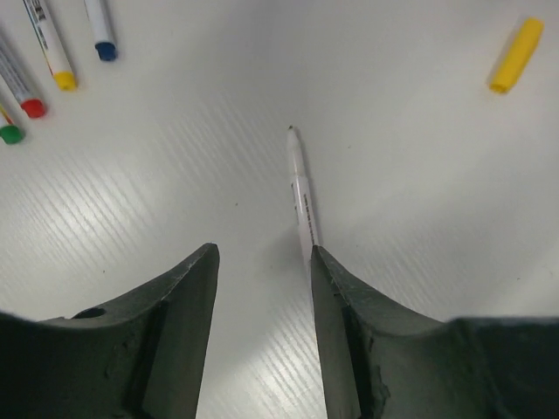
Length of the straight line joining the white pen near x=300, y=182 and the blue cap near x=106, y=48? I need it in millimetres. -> 134
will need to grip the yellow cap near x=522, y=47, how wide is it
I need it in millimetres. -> 13
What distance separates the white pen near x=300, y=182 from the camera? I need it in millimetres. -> 197
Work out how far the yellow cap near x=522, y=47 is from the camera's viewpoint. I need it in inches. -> 7.6
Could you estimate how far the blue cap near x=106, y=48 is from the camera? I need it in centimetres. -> 19.2
